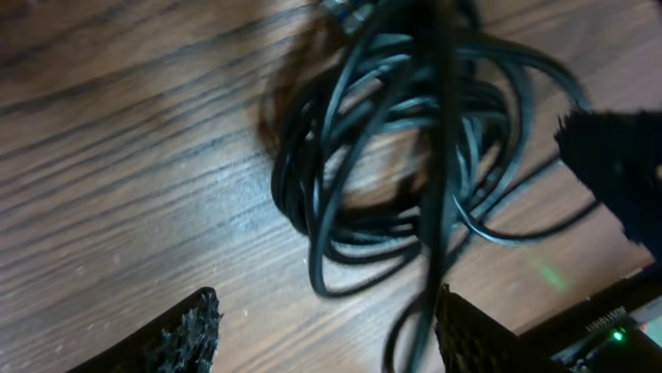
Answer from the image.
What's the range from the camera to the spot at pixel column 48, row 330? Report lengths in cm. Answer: 13.6 centimeters
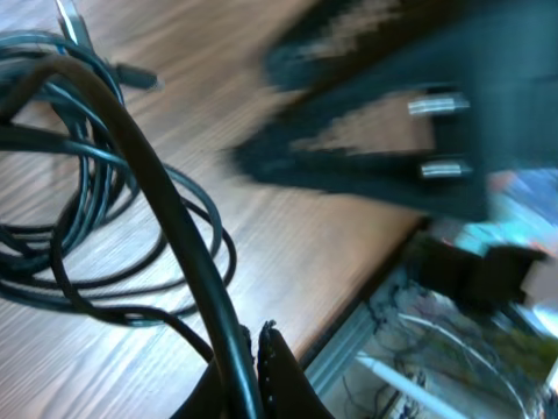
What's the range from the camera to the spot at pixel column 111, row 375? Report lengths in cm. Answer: 30.3 centimeters
